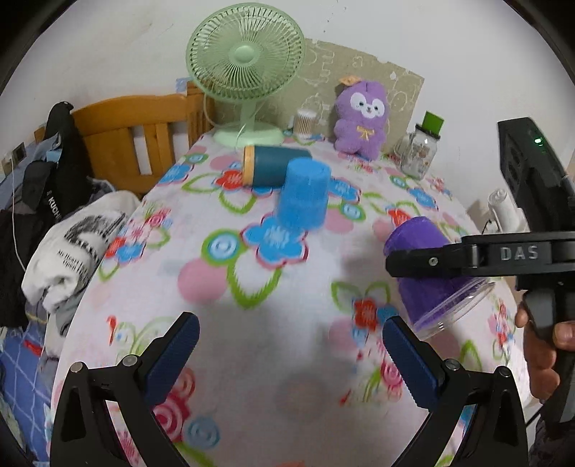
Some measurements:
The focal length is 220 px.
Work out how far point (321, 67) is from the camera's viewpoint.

Maybe 42.6 centimeters.

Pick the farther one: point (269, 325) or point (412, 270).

Point (269, 325) is the more distant one.

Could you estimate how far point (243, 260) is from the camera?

Maybe 24.6 centimeters.

